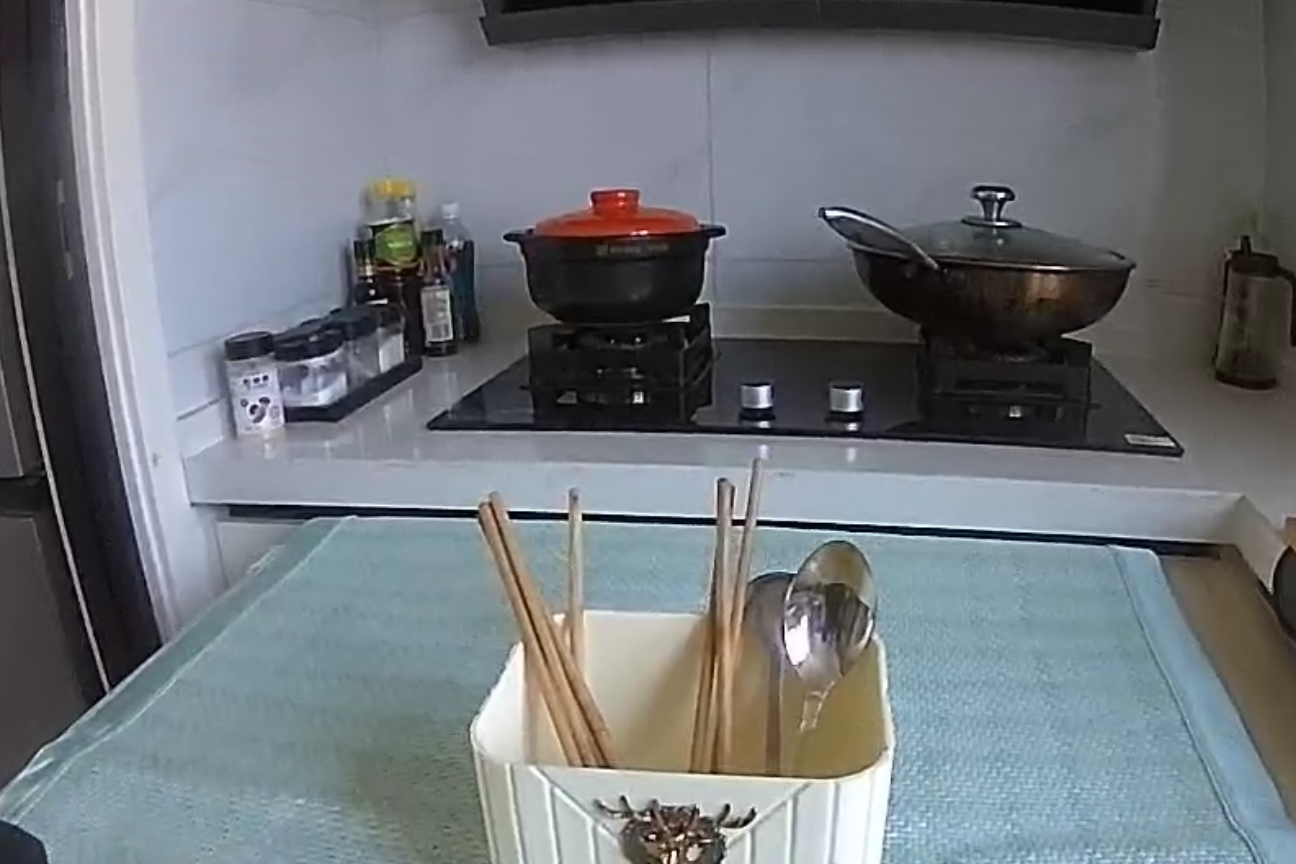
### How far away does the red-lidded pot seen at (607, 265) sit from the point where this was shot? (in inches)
Measured from the camera, the red-lidded pot seen at (607, 265) is 41.1 inches away.

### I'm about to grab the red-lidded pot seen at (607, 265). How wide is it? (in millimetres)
The red-lidded pot seen at (607, 265) is approximately 204 millimetres in width.

